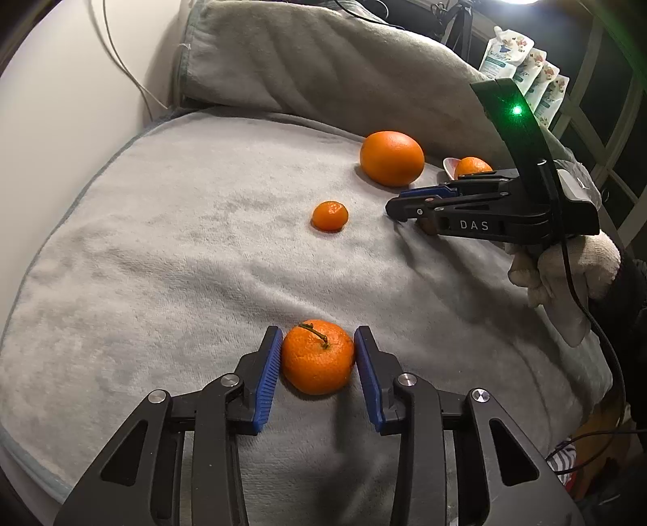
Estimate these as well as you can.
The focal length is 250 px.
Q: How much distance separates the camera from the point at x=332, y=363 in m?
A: 0.102 m
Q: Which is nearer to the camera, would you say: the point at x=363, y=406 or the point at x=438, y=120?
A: The point at x=363, y=406
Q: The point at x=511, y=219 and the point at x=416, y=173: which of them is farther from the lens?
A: The point at x=416, y=173
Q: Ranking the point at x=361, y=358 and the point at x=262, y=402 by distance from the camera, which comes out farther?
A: The point at x=361, y=358
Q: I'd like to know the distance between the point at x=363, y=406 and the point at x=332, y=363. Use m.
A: 0.036 m
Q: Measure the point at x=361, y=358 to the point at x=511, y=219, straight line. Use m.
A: 0.116 m
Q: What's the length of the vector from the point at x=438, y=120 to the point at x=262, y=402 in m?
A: 0.396 m
